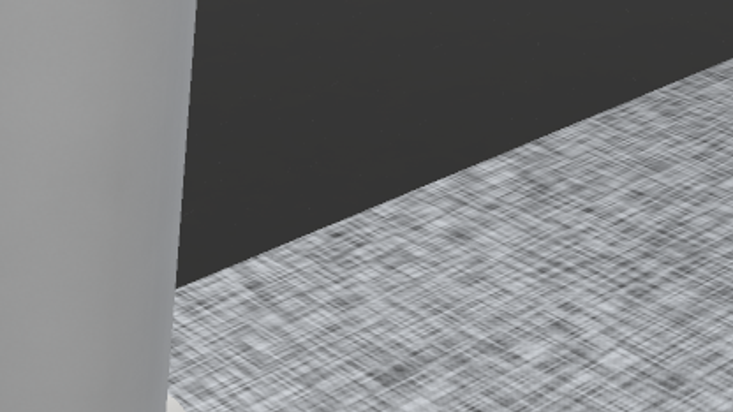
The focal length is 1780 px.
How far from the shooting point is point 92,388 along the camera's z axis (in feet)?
1.237

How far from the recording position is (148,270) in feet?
1.211

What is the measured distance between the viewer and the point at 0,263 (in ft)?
1.153

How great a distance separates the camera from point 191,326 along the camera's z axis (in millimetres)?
927

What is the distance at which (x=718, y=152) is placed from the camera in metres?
1.084

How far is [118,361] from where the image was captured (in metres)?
0.379

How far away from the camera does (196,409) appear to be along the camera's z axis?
85.6cm
